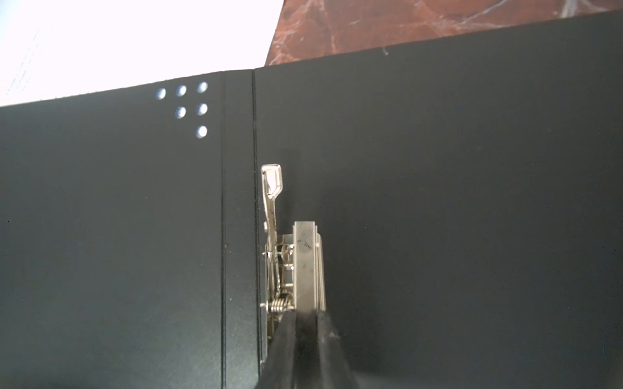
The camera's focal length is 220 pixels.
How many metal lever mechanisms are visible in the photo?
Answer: There is one metal lever mechanism visible.
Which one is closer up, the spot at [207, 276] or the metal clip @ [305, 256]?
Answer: The metal clip @ [305, 256] is nearer.
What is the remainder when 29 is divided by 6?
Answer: The remainder is 5.
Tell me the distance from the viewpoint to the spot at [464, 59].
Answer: About 12.9 cm.
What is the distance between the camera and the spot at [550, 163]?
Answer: Estimated at 11.3 cm.
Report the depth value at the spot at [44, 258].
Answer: 13.8 cm.
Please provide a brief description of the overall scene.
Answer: An open black folder with a shiny metal lever mechanism near its fold fills most of the view. Behind it are a white, paper-like area at the upper left and a reddish-brown surface with pale veins. Dark finger-like parts extend into view from the bottom edge.
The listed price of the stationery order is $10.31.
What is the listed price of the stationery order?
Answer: The listed price of the stationery order is $10.31.
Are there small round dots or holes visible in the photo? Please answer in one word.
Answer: Yes
